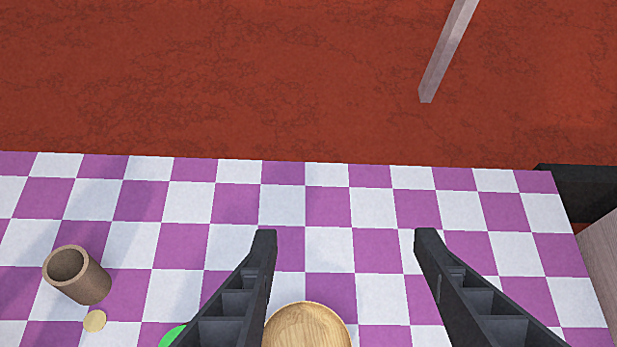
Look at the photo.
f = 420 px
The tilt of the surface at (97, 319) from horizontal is 0°.
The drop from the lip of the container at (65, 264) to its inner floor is 61 mm.
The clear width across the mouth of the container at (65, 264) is 31 mm.
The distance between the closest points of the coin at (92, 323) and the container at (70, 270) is 6 mm.
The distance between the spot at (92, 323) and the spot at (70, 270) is 55 mm.
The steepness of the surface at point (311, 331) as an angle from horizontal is 1°.
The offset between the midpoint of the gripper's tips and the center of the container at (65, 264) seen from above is 222 mm.
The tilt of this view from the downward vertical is 32°.
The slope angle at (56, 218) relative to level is 0°.
